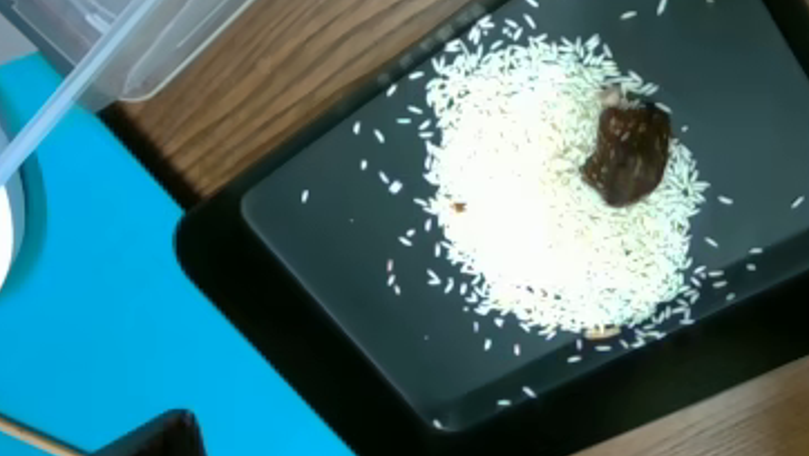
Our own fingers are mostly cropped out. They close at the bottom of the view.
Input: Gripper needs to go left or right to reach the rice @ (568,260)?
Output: right
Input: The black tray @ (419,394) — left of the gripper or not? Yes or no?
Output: Yes.
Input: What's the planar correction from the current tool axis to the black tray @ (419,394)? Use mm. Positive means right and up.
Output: (-52, -186)
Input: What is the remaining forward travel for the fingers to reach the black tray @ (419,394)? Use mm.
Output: 230
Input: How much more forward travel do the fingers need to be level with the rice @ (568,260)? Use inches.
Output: 8.5
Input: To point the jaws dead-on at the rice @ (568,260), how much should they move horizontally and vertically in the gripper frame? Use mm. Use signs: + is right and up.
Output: (23, -96)
